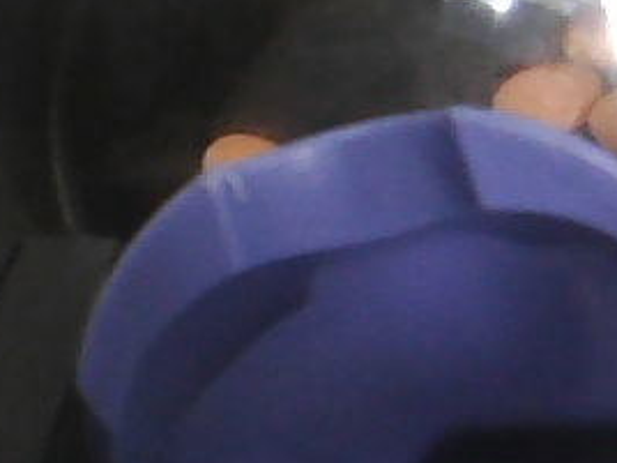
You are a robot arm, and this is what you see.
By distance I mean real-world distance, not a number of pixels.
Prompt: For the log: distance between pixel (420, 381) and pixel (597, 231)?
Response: about 0.02 m

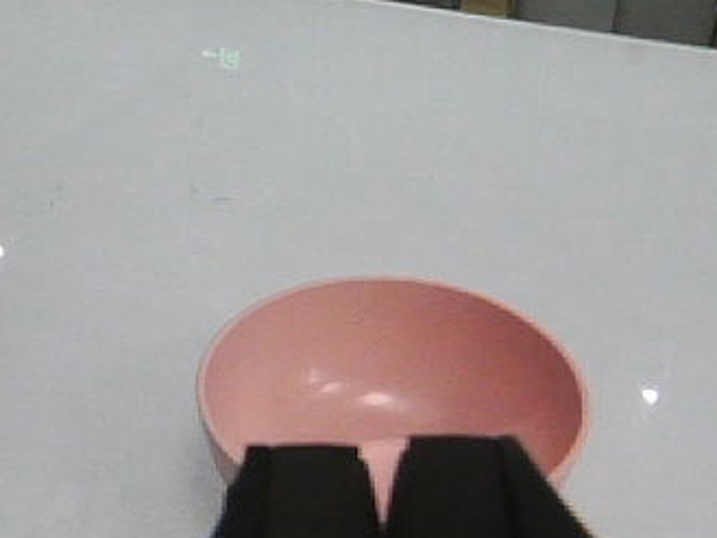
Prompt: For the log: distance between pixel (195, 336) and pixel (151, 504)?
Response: about 0.11 m

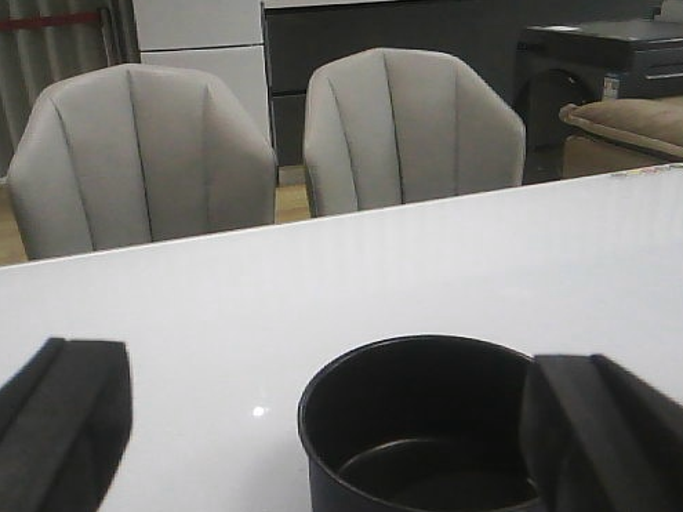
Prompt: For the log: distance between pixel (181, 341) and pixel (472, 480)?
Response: about 0.32 m

